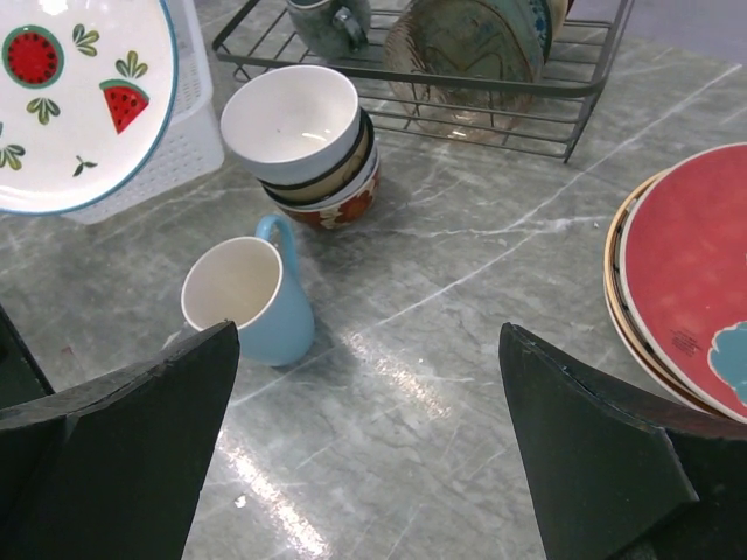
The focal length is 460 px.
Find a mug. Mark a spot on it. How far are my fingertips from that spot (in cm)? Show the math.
Where the fingertips would meet: pixel (365, 334), depth: about 14.9 cm
Mug: pixel (239, 282), depth: about 38.5 cm
Ahead = object depth - fingertip depth = 38.5 - 14.9 = 23.6 cm
Right of the fingertips: about -11.4 cm
Down from the fingertips: about -1.4 cm
Distance = sqrt(ahead^2 + right^2 + down^2) = sqrt(23.6^2 + (-11.4)^2 + (-1.4)^2) = 26.2 cm
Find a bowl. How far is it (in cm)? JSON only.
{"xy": [292, 123], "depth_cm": 41.0}
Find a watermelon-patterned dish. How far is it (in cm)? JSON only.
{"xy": [86, 64], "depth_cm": 32.3}
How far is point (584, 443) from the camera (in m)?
0.087
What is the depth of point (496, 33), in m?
0.423
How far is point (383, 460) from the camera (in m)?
0.354
